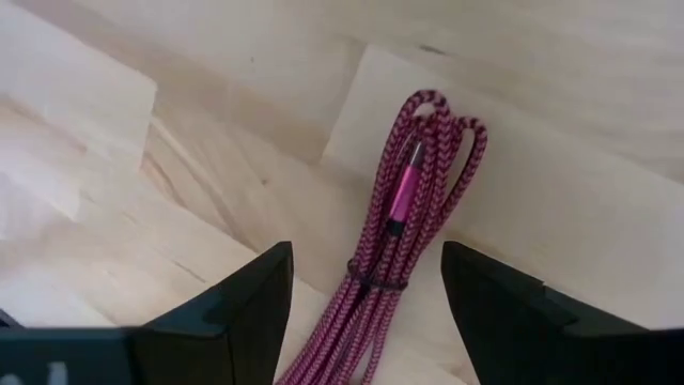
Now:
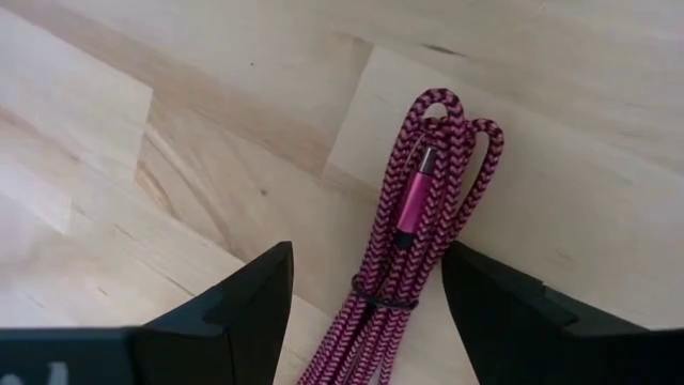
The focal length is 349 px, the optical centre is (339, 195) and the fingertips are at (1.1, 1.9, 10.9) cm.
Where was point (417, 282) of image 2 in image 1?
[407, 265]
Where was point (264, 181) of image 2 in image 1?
[265, 171]
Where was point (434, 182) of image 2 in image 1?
[423, 175]
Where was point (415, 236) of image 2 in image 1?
[405, 224]
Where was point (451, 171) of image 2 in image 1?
[438, 165]
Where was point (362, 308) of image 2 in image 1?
[357, 289]
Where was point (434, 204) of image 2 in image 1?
[423, 195]
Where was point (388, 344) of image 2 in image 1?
[380, 322]
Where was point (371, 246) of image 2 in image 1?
[365, 233]
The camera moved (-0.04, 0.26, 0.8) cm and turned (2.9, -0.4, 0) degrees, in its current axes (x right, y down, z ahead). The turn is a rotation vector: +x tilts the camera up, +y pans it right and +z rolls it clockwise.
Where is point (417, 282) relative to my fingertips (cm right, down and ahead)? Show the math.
In image 1: (407, 265)
Lens distortion: small
With the camera's turn undone = (407, 265) rotated by (-2.9, 0.4, 0) degrees = (410, 284)
Parallax in x = 410 - 417 = -7 px, too small to triangulate
Depth by eye ≈ 10.2 cm
Right of the camera = (x - centre x) × depth / focal length = (417 - 339) × 10.2 / 349 = 2.3 cm
Down from the camera = (y - centre y) × depth / focal length = (282 - 195) × 10.2 / 349 = 2.5 cm
Offset = (right, down, depth) - fingertips = (2.3, 2.5, 10.2) - (1.1, 1.9, 10.9) = (1.2, 0.6, -0.7) cm
If I closed now, would that point be between the fingertips? yes
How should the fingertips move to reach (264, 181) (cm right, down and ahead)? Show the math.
In image 1: (265, 171)
Lens distortion: small
With the camera's turn undone = (265, 171) rotated by (-2.9, 0.4, 0) degrees = (268, 189)
Parallax in y = 189 - 181 = 8 px, too small to triangulate
Depth by eye ≈ 12.3 cm
Right of the camera = (x - centre x) × depth / focal length = (264 - 339) × 12.3 / 349 = -2.6 cm
Down from the camera = (y - centre y) × depth / focal length = (181 - 195) × 12.3 / 349 = -0.5 cm
Offset = (right, down, depth) - fingertips = (-2.6, -0.5, 12.3) - (1.1, 1.9, 10.9) = (-3.7, -2.4, 1.4) cm
If I closed now, would that point be between the fingertips? no
